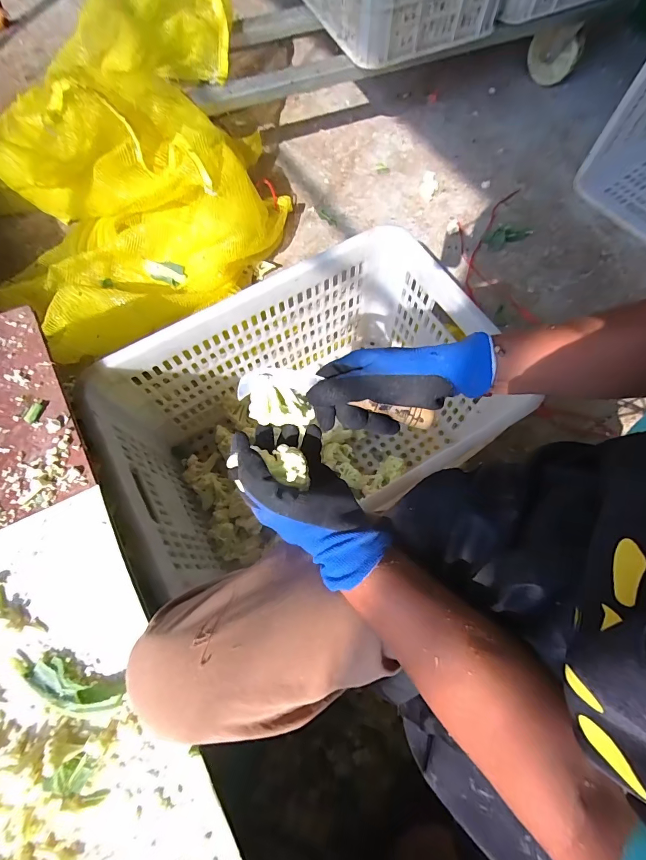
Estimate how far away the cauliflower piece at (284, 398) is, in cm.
36.2
